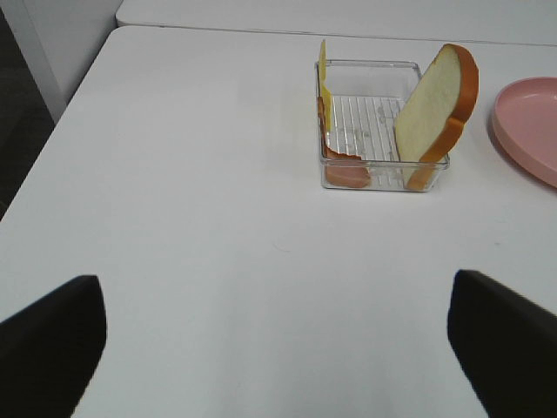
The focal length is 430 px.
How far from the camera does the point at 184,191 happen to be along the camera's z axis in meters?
0.466

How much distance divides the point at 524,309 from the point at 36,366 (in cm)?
10.4

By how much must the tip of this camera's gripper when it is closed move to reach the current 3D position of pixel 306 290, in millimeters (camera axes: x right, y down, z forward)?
(27, 60, 271)

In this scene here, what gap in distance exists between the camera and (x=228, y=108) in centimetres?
56.3

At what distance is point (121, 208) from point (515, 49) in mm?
632

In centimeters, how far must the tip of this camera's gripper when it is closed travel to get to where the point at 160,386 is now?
26.0

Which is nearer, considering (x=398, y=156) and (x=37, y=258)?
(x=37, y=258)

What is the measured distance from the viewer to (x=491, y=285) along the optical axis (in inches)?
4.21

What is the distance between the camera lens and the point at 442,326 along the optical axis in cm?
37.4

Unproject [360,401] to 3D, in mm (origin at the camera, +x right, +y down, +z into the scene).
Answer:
(64, 161, 331)

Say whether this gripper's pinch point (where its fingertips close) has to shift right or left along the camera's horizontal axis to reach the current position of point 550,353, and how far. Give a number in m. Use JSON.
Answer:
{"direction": "right", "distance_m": 0.052}

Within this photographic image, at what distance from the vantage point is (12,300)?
376mm

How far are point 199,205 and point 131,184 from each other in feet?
0.268

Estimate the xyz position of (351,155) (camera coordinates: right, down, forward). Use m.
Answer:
(0.085, -0.039, 0.493)

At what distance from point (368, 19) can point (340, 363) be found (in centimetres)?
58.1

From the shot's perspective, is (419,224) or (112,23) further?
(112,23)

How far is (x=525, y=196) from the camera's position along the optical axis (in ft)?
1.575

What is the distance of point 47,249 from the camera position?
1.351 feet

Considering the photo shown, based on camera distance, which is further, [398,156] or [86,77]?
[86,77]

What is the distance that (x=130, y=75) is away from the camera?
602mm

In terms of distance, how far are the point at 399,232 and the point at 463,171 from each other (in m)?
0.128

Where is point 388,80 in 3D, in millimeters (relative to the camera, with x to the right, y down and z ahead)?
(149, -146, 576)

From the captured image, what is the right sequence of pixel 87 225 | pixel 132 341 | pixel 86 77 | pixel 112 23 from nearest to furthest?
pixel 132 341, pixel 87 225, pixel 86 77, pixel 112 23

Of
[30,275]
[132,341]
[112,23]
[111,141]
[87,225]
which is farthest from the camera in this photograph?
[112,23]

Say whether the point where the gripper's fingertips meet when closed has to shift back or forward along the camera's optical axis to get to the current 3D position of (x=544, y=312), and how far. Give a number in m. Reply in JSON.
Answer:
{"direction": "back", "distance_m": 0.026}

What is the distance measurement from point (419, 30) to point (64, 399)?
74.3cm

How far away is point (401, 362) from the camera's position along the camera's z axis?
1.153ft
